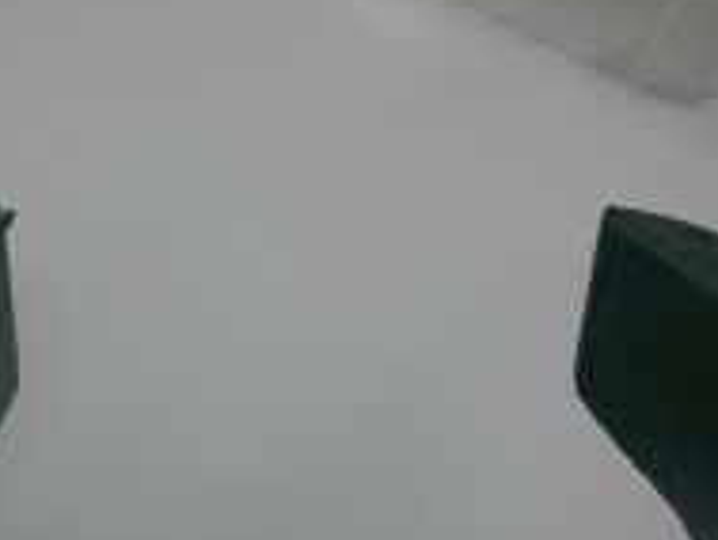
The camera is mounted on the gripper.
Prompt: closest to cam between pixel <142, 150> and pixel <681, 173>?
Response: pixel <142, 150>

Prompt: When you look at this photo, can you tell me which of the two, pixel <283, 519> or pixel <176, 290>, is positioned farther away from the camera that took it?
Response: pixel <176, 290>

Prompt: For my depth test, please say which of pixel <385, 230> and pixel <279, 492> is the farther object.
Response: pixel <385, 230>

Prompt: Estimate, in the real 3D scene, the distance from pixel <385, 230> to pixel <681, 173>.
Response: about 14.3 cm

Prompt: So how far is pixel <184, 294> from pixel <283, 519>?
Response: about 8.2 cm

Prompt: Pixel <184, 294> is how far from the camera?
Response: about 25.4 cm

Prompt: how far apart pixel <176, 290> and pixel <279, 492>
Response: about 7.8 cm

